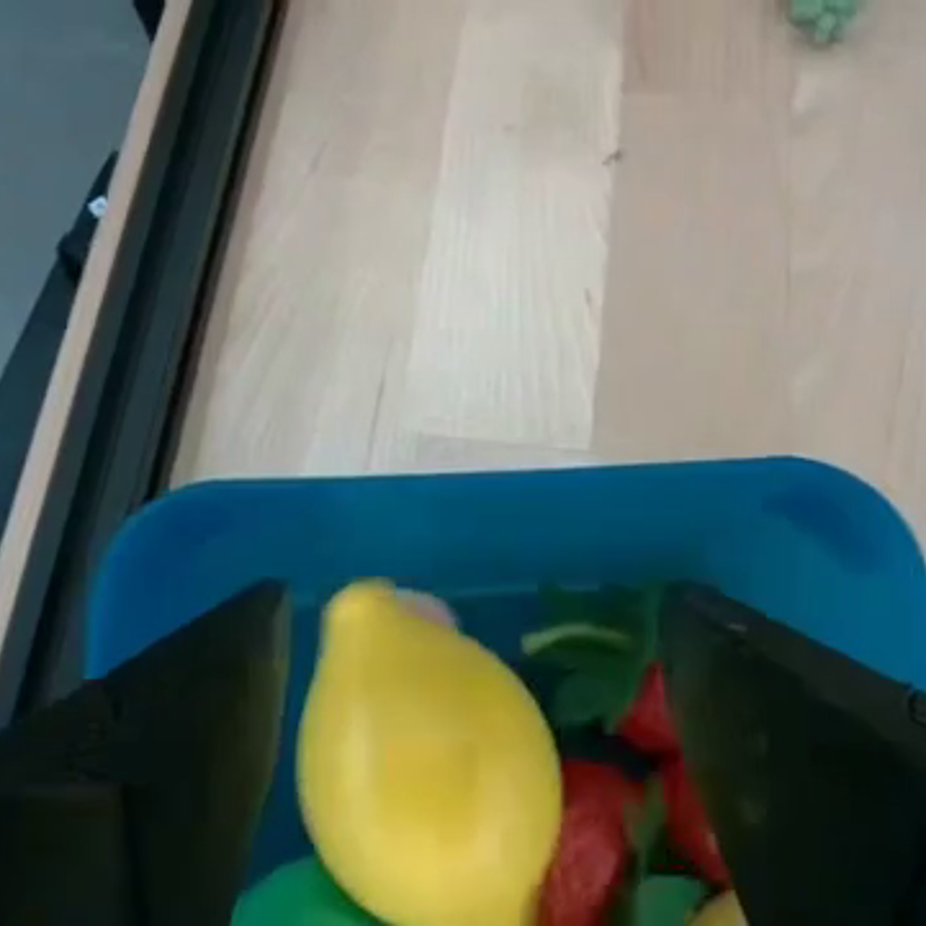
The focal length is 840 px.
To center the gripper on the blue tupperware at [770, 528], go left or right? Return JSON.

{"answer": "right"}

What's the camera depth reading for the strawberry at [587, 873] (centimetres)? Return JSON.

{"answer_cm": 14.5}

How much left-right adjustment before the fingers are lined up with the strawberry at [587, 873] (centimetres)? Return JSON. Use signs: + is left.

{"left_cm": -2.2}

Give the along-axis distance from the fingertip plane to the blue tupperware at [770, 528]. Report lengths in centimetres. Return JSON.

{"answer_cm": 3.1}

